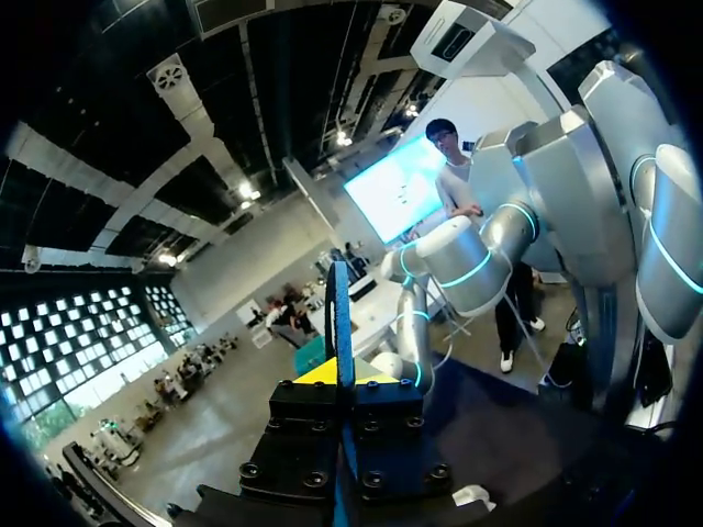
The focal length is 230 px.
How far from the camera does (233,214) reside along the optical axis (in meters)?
6.372

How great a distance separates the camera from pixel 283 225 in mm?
6930

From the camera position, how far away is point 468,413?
1.805 feet

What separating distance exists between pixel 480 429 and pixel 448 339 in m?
1.840

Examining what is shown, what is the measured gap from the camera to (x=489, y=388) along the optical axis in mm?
584

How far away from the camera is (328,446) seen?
6.0cm

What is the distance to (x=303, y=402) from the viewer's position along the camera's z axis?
0.073 m

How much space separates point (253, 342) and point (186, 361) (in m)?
2.363

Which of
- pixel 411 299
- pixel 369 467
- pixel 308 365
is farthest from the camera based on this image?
pixel 308 365

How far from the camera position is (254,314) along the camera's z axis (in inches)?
263.62

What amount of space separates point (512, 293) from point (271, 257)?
6626mm

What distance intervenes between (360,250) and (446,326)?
443.9 cm

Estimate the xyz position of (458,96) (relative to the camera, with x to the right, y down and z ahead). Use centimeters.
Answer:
(122.0, -193.7, 185.0)

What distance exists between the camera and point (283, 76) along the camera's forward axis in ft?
9.927

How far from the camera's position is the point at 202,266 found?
6599 millimetres

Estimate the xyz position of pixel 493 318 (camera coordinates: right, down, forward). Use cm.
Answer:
(140.6, 48.7, 192.1)

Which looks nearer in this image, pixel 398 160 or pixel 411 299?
pixel 411 299

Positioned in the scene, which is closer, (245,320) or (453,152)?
(453,152)

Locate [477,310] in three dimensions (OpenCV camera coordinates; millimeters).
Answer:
(239, 77, 384)

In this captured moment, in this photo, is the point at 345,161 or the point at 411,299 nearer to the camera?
the point at 411,299

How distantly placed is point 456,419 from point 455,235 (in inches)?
23.02

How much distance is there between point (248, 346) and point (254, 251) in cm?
299.9

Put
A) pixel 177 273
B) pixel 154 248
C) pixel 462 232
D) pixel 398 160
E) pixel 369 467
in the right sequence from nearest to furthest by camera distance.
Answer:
pixel 369 467
pixel 462 232
pixel 398 160
pixel 154 248
pixel 177 273
